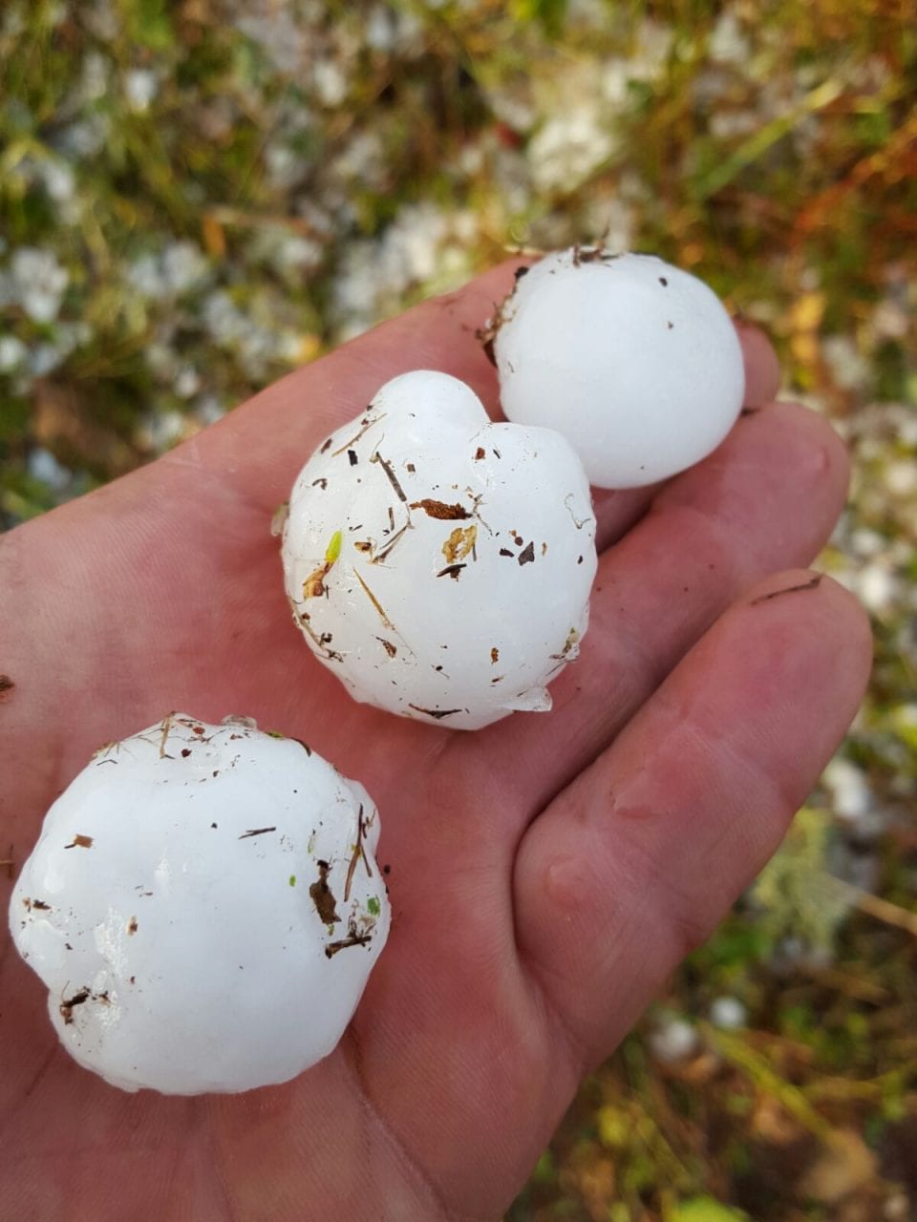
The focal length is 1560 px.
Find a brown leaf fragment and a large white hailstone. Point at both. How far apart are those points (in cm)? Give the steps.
Brown leaf fragment: pixel (357, 855), depth: about 17.5 cm
Large white hailstone: pixel (204, 907), depth: about 16.4 cm
Gap in the image plane: about 1.6 cm
Depth gap = 17.5 - 16.4 = 1.1 cm
Total distance = sqrt(gap in the image plane^2 + depth gap^2) = sqrt(1.6^2 + 1.1^2) = 1.9 cm
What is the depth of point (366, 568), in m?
0.179
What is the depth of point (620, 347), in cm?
19.3
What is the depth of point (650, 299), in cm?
19.6
